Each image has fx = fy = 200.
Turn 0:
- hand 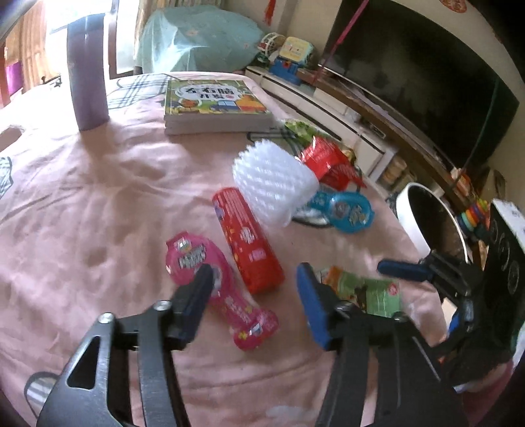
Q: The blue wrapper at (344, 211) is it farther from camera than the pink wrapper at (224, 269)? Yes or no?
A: yes
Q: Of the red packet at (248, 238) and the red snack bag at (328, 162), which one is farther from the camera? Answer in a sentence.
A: Comparing the red snack bag at (328, 162) with the red packet at (248, 238), the object at greater depth is the red snack bag.
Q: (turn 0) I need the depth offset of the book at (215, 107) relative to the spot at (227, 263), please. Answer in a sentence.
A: Along the optical axis, the book at (215, 107) lies beyond the spot at (227, 263) by 104 millimetres.
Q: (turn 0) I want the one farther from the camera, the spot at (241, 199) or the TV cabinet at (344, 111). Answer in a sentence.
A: Of the spot at (241, 199) and the TV cabinet at (344, 111), the one sitting further away is the TV cabinet at (344, 111).
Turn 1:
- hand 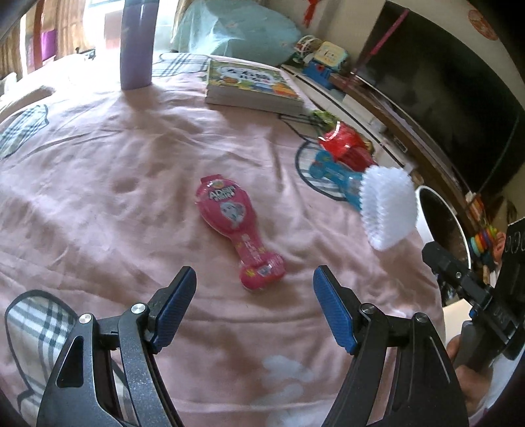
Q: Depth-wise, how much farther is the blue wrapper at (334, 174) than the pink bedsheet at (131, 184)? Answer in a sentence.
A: The distance from the camera to the blue wrapper at (334, 174) exceeds that to the pink bedsheet at (131, 184) by 56 millimetres.
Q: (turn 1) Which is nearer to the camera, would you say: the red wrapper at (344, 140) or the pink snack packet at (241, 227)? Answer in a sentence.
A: Comparing the red wrapper at (344, 140) and the pink snack packet at (241, 227), the smaller distance from the camera belongs to the pink snack packet.
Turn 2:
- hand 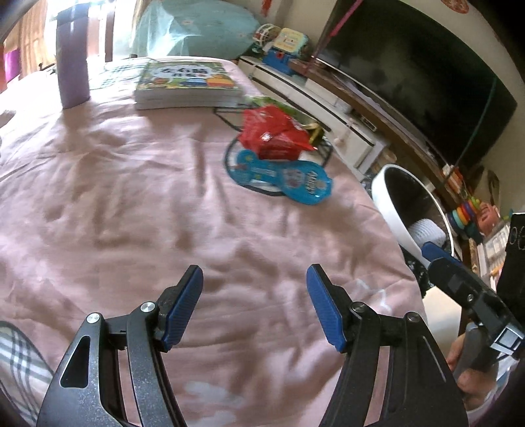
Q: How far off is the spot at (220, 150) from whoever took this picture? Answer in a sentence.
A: The photo places the spot at (220, 150) at a depth of 213 millimetres.
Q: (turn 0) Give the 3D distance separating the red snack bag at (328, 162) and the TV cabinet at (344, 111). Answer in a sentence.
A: The red snack bag at (328, 162) and the TV cabinet at (344, 111) are 1042 millimetres apart.
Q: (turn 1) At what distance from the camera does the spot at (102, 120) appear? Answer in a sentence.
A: From the lens, the spot at (102, 120) is about 191 millimetres away.
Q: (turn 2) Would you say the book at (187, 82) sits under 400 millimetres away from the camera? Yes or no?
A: yes
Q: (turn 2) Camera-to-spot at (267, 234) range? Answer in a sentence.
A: The depth of the spot at (267, 234) is 171 millimetres.
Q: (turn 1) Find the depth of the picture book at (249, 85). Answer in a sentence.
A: The distance between the camera and the picture book at (249, 85) comes out to 272 millimetres.
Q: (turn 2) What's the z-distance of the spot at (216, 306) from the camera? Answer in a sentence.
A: The depth of the spot at (216, 306) is 127 millimetres.
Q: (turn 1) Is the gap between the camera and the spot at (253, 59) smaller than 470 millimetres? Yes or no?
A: no
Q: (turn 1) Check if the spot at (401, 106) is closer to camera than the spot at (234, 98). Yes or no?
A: no
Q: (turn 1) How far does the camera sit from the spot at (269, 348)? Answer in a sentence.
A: The range from the camera to the spot at (269, 348) is 117 millimetres.
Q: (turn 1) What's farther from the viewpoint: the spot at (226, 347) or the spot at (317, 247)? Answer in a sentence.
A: Of the spot at (226, 347) and the spot at (317, 247), the one farther from the camera is the spot at (317, 247).
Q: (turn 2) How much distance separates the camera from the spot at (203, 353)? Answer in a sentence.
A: The camera is separated from the spot at (203, 353) by 106 millimetres.
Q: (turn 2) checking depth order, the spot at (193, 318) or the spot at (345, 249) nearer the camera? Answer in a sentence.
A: Comparing the spot at (193, 318) and the spot at (345, 249), the smaller distance from the camera belongs to the spot at (193, 318).
